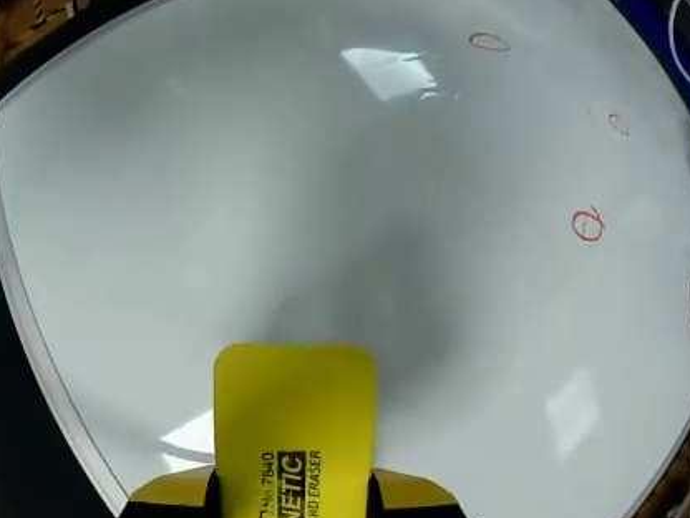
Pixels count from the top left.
Estimate the distance that separates the yellow block eraser at (297, 482) and the point at (5, 439). I need it in cm.
=> 20.3 centimeters
Estimate the distance that separates the point at (123, 80) and the point at (234, 151). I need it in cm.
=> 10.4 centimeters
Estimate the distance that separates the point at (63, 510) and the point at (125, 478). I need it in cm.
=> 6.1 centimeters
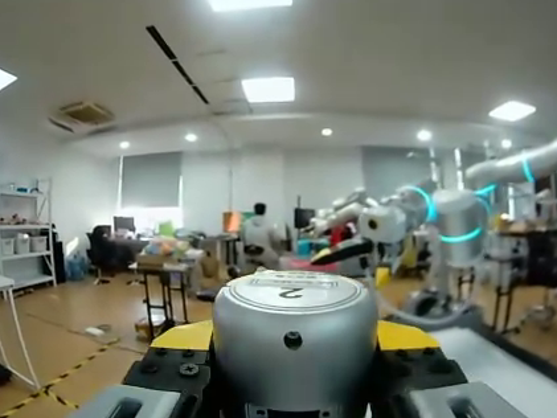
Estimate the distance that separates the inspection probe at (295, 385) and the point at (221, 159). I need it in cm.
=> 501.9 centimeters
Estimate the distance that separates the point at (131, 122) and the point at (204, 274). I need it in cm.
=> 265.8 centimeters
Estimate the distance that separates the point at (441, 130) and the point at (90, 210). I need it in cm.
=> 670.7 centimeters
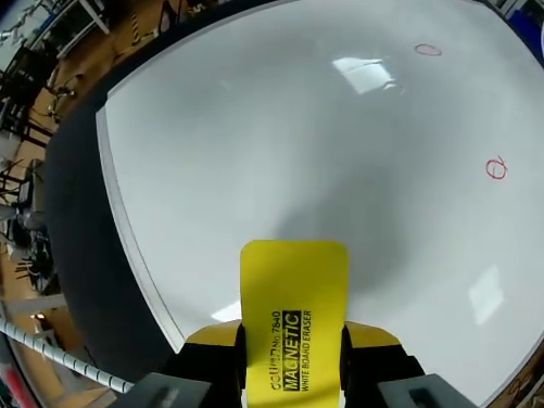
Estimate the distance that separates the yellow eraser at (293, 318) and the point at (437, 321). I need it in cm.
=> 14.4 centimeters
Estimate the distance that separates the point at (310, 75) and the point at (109, 150). I need it in cm.
=> 21.6 centimeters
Estimate the distance that separates the point at (291, 145) and the point at (404, 224). I need it in cm.
=> 10.5 centimeters
